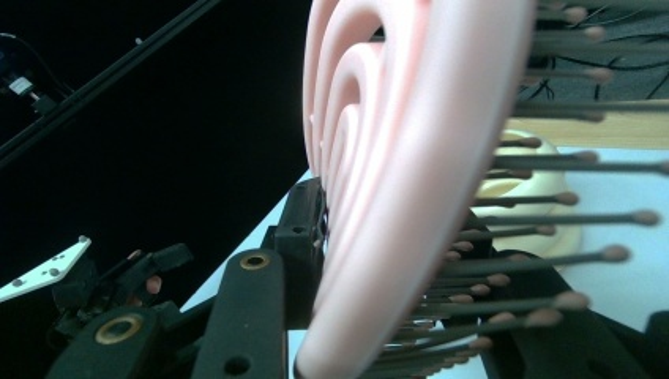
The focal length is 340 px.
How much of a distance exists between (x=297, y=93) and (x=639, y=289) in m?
1.171

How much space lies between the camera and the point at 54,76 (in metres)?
0.897

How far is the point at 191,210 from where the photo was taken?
1.098 m

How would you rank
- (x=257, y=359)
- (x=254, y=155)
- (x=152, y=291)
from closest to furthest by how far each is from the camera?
(x=257, y=359)
(x=152, y=291)
(x=254, y=155)

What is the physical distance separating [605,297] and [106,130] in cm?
110.8

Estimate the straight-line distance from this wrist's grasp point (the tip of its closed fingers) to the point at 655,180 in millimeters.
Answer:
305

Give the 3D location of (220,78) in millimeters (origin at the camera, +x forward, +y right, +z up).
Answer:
(1095, -364, 355)

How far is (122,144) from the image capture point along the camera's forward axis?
96.7 centimetres

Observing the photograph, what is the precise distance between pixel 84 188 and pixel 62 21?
441 millimetres

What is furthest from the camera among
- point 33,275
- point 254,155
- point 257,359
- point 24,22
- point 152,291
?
point 254,155

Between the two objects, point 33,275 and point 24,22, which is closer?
point 33,275

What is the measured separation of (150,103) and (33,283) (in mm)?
805

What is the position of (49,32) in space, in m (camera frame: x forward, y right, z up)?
(0.882, -0.736, 0.406)

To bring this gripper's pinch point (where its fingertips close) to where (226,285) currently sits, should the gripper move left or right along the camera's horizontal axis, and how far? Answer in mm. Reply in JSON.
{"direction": "left", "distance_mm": 30}

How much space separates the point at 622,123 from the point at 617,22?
1.577 metres

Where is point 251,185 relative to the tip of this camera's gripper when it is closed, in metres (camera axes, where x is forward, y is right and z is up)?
(1.097, -0.298, 0.019)

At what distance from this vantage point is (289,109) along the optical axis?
4.141ft

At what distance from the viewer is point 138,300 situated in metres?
0.391

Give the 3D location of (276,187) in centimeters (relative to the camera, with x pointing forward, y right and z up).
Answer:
(127.3, -21.1, 0.7)

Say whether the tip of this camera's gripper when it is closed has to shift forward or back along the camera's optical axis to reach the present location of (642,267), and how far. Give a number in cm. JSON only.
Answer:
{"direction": "forward", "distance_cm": 12.9}

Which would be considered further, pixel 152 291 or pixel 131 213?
pixel 131 213

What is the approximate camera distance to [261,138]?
3.959 feet

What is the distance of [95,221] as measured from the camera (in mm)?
954

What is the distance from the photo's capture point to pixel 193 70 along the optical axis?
3.428 ft

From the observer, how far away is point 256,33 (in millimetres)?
1140

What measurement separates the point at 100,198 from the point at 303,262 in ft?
3.578

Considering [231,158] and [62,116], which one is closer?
[62,116]
